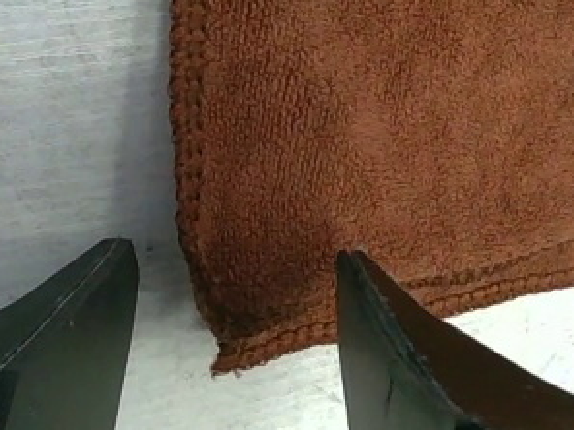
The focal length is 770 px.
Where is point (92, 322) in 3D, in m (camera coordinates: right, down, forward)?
(-0.030, 0.016, 0.116)

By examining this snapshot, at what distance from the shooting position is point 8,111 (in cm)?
12.9

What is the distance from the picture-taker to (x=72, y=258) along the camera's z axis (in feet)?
0.48

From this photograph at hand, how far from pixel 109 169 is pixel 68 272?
1.03 inches

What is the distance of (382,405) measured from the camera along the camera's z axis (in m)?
0.10

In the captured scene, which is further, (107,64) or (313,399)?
(313,399)

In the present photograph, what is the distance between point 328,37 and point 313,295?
5.9cm

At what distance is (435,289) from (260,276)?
0.05m

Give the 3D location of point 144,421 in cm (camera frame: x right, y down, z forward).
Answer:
(-3.2, 4.6, 17.3)

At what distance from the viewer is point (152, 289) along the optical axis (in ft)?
0.52

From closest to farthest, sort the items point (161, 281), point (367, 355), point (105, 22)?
1. point (367, 355)
2. point (105, 22)
3. point (161, 281)

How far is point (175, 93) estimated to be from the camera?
5.42 inches

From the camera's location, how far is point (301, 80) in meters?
0.15

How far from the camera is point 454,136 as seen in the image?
0.17m

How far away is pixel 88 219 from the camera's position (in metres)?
0.14

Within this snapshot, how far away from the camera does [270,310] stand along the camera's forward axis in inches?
6.63

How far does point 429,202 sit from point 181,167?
6.3cm

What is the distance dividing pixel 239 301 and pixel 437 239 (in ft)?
0.17

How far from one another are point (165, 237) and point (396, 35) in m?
0.06

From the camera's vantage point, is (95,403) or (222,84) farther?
(222,84)

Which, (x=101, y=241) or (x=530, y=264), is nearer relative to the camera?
(x=101, y=241)

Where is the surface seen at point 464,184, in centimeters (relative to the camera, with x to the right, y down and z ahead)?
(4.1, -0.7, 18.1)

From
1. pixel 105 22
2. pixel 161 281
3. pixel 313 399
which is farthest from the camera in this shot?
pixel 313 399
